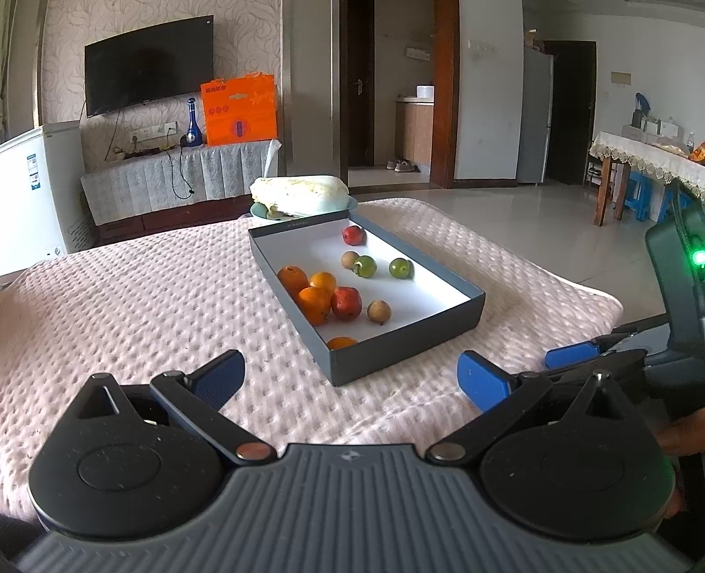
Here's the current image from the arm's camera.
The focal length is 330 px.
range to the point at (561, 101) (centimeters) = 301.3
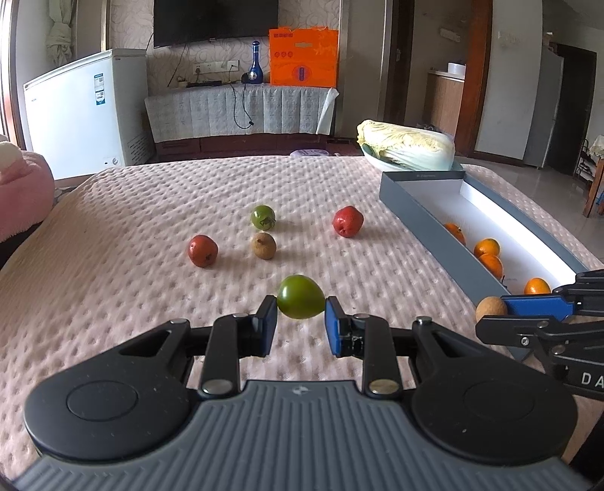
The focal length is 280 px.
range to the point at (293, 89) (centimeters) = 155.4
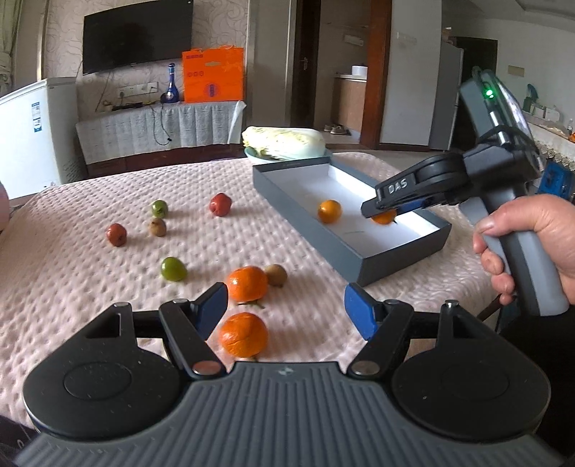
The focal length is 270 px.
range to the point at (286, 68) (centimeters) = 202.8
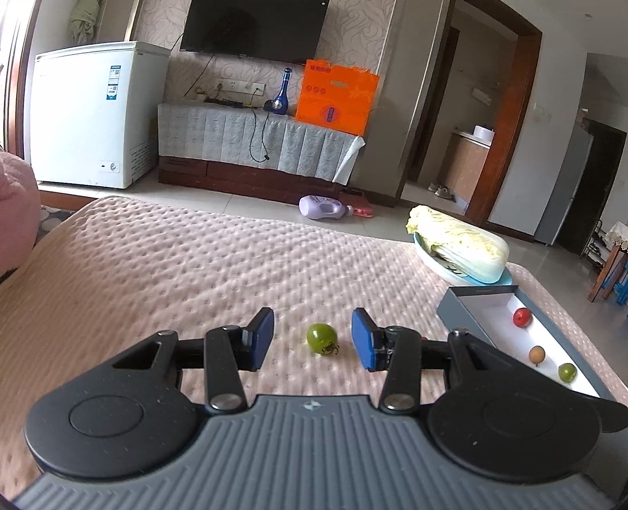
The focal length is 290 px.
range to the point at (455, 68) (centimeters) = 275.3
